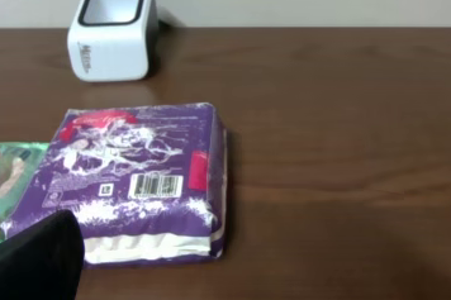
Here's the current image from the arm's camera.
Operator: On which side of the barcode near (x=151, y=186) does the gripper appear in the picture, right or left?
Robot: right
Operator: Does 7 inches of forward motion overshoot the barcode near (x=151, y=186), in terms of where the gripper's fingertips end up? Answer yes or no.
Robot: yes
